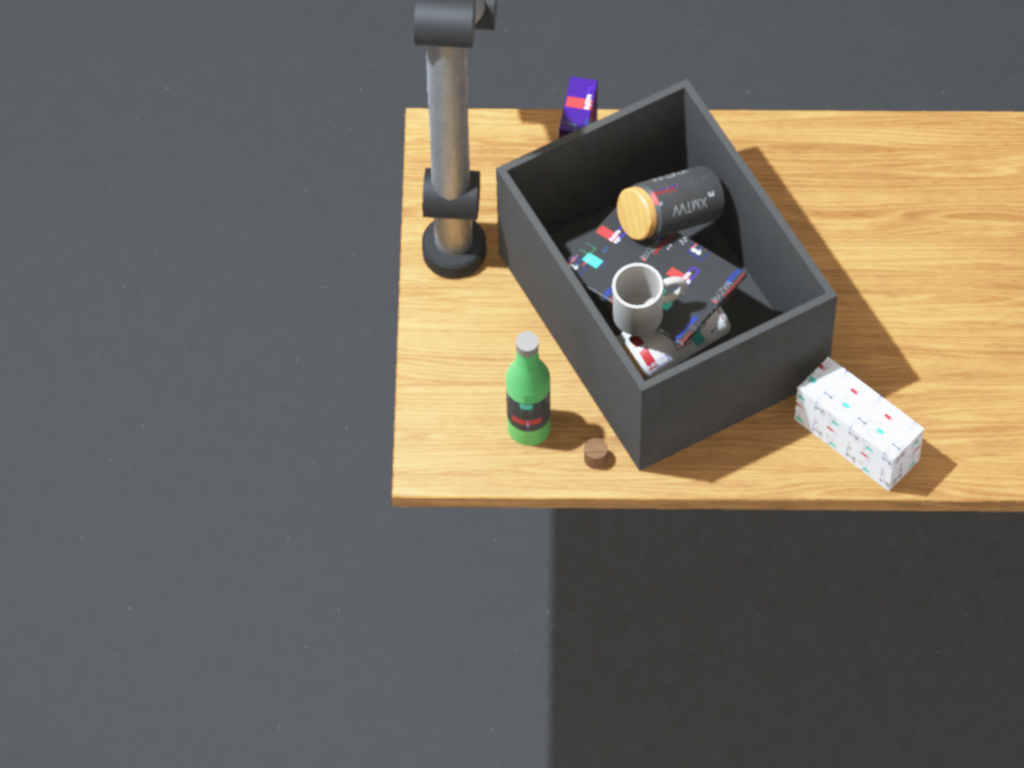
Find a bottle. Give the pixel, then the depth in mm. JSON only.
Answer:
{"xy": [528, 393], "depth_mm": 5237}

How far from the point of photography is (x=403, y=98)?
665.2 cm

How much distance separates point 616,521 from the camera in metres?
6.241

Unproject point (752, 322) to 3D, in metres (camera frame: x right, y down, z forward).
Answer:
(0.335, -0.086, 5.448)

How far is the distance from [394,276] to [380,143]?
0.265 meters

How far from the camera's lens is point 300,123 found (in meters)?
6.630

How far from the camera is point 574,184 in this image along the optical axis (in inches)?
214.36

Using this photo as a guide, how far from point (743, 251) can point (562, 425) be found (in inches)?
14.27

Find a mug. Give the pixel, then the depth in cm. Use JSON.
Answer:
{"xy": [641, 298], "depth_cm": 530.2}

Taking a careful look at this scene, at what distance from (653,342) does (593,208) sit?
0.978 ft

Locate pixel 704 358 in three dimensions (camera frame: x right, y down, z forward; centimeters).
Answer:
(25.4, -3.4, 516.9)

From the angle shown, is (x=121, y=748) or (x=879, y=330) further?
(x=121, y=748)

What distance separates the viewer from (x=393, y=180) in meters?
6.570

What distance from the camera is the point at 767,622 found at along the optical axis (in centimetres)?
614.8

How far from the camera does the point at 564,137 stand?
5.347 meters

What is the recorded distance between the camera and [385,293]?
6459mm

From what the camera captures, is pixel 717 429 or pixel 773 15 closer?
pixel 717 429

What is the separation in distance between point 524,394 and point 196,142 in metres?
1.540
